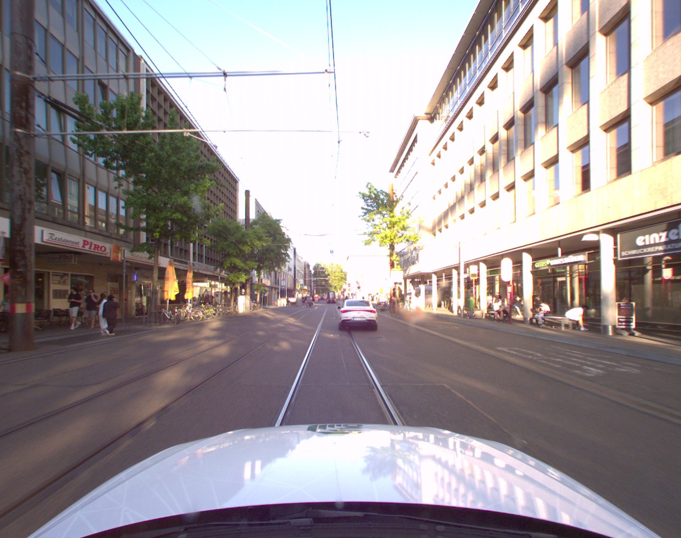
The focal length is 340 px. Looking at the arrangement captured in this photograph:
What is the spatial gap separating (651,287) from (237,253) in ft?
94.7

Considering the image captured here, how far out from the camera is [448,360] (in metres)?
8.23

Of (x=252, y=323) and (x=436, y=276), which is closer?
(x=252, y=323)

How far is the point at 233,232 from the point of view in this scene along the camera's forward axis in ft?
97.1

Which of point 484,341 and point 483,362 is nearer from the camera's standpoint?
point 483,362

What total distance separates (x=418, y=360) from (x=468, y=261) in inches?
708

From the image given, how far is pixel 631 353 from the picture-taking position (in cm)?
887

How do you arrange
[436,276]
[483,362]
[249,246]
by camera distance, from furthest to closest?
1. [436,276]
2. [249,246]
3. [483,362]

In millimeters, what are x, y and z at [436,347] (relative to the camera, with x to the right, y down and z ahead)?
(2964, 2429, 10520)

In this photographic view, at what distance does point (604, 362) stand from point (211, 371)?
8.92 meters

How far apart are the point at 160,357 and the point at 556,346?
11.5 metres

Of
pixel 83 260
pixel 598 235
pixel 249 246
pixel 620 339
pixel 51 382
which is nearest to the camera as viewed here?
pixel 51 382

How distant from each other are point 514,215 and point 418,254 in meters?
14.5

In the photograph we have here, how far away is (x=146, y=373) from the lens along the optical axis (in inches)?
271

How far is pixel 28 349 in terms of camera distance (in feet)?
29.1

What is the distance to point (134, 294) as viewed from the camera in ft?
72.4

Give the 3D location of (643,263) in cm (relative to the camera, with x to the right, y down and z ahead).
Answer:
(1535, -24, 1787)

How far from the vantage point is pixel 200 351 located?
32.1ft

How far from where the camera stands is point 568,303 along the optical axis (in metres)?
23.8

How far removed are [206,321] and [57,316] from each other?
7.56 metres

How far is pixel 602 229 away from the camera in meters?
12.8

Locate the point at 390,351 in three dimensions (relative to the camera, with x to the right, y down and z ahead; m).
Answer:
(1.37, 2.31, 9.42)

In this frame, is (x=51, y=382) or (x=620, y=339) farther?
(x=620, y=339)
